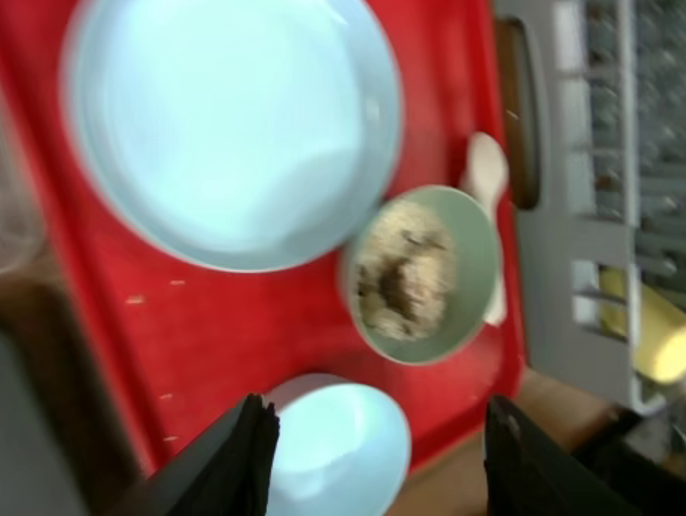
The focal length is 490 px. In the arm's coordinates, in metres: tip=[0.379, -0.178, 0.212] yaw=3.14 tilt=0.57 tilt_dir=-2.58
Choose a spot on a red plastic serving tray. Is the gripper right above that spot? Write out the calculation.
Red plastic serving tray: at (204, 335)
Spot straight below the gripper: (201, 253)
Offset right in the picture: about 0.002 m
Offset up in the picture: about -0.054 m
Picture right, in the arm's axes = (cos(yaw), sin(yaw)) = (cos(3.14), sin(3.14)) = (-1.000, 0.002)
Picture up, in the arm's axes = (-sin(yaw), cos(yaw)) = (-0.002, -1.000)
Move = offset right * picture right + offset up * picture up = 0.002 * (-1.000, 0.002) + (-0.054) * (-0.002, -1.000) = (-0.002, 0.054) m
Goal = tip + move = (0.379, -0.178) + (-0.002, 0.054) = (0.377, -0.124) m
Length of the move = sqrt((-0.002)^2 + 0.054^2) = 0.054 m
Lined up (within 0.02 m)? 0.054 >= 0.02, so no
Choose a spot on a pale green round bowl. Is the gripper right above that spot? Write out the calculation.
Pale green round bowl: at (457, 209)
Spot straight below the gripper: (201, 253)
Offset right in the picture: about 0.170 m
Offset up in the picture: about 0.020 m
Picture right, in the arm's axes = (cos(yaw), sin(yaw)) = (cos(3.14), sin(3.14)) = (-1.000, 0.002)
Picture up, in the arm's axes = (-sin(yaw), cos(yaw)) = (-0.002, -1.000)
Move = offset right * picture right + offset up * picture up = 0.170 * (-1.000, 0.002) + 0.020 * (-0.002, -1.000) = (-0.170, -0.020) m
Goal = tip + move = (0.379, -0.178) + (-0.170, -0.020) = (0.209, -0.198) m
Length of the move = sqrt((-0.170)^2 + (-0.020)^2) = 0.171 m
Lined up (within 0.02 m)? 0.171 >= 0.02, so no
